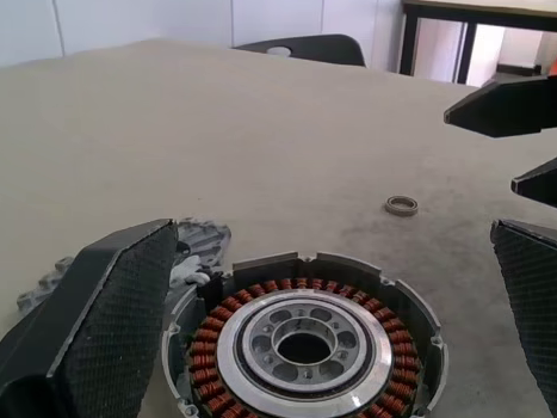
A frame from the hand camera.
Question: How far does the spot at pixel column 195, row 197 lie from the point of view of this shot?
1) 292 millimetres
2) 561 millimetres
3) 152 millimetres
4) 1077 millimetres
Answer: 1)

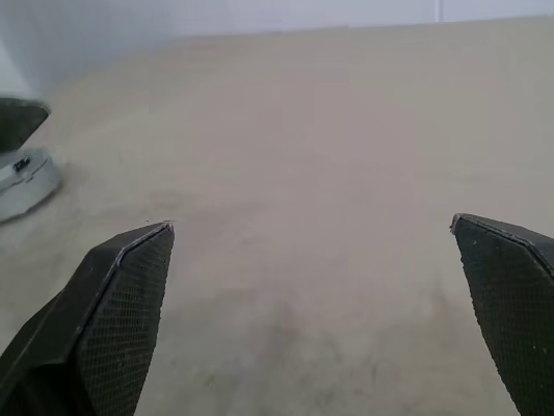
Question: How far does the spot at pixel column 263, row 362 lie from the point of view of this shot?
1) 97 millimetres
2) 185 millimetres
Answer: 2)

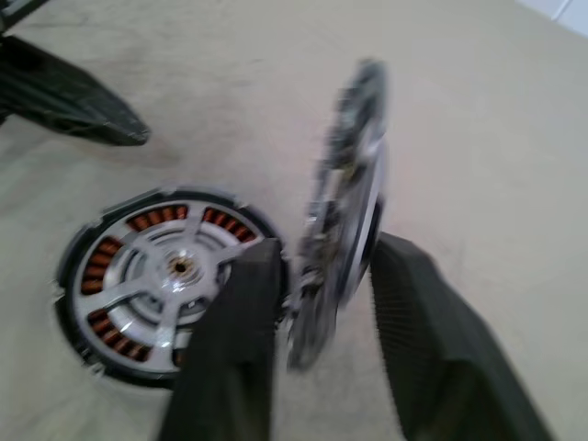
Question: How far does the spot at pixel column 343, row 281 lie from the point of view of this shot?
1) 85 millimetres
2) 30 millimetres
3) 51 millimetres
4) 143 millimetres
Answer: 1)

